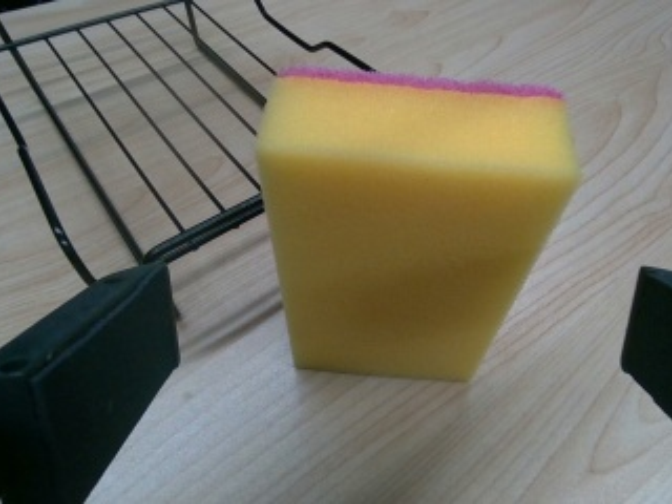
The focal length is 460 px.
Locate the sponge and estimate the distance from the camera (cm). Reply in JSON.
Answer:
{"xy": [412, 221], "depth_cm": 10.8}

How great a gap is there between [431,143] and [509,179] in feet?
0.060

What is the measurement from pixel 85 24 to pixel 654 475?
357 mm

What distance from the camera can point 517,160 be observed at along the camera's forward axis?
95 mm

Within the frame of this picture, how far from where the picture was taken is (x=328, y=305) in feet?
0.463

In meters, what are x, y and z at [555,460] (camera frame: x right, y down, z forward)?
(0.079, 0.075, 0.160)

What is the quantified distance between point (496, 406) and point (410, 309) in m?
0.066

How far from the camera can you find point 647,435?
0.540 ft

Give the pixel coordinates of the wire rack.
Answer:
(106,135)

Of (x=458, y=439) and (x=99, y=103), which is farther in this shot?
(x=99, y=103)

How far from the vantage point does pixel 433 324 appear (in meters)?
0.144

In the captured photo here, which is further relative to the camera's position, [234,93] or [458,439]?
[234,93]

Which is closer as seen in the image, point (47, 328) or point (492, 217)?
point (47, 328)

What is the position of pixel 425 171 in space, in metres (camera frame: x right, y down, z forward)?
(0.019, -0.017, 0.096)

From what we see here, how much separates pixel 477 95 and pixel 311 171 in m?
0.044

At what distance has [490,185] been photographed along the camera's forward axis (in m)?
0.097

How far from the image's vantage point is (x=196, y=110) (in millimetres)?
279

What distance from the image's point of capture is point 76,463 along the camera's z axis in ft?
0.205

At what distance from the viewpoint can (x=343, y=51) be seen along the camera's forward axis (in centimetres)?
31.3
